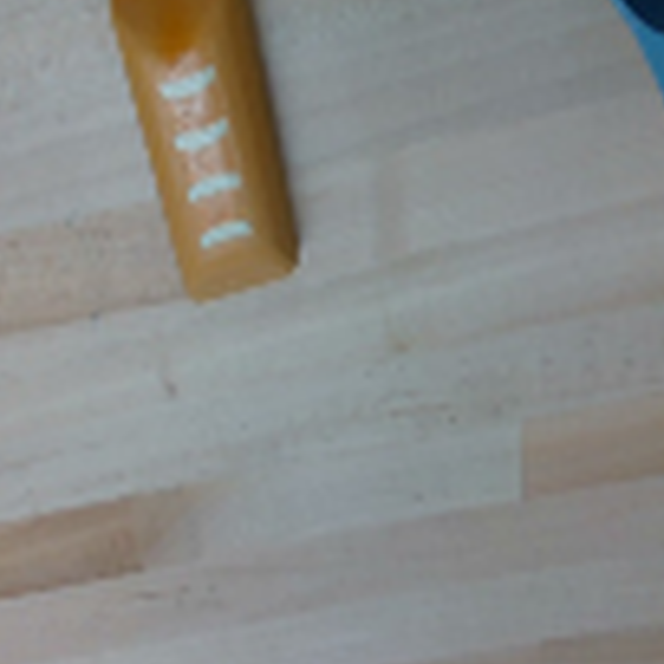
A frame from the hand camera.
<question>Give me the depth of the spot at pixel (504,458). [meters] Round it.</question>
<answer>Depth: 0.38 m.</answer>
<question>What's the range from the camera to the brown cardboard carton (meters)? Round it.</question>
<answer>This image doesn't seem to have a brown cardboard carton in it.</answer>
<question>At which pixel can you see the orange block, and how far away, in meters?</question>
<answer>(205,113), 0.30 m</answer>
